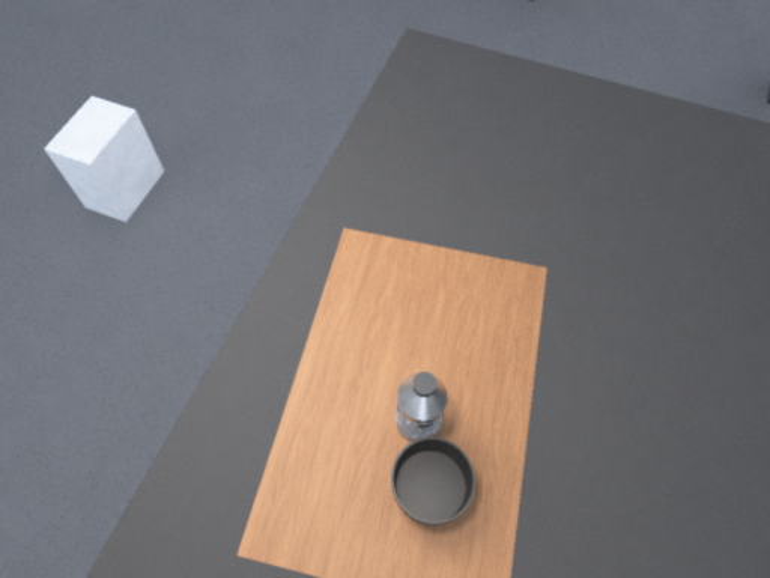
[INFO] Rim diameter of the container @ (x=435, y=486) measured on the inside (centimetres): 10.6
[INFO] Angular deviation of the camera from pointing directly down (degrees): 30
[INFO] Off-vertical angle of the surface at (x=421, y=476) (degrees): 90
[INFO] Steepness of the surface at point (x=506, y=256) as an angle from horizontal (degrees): 0
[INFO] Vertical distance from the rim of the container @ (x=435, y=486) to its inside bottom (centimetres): 4.5
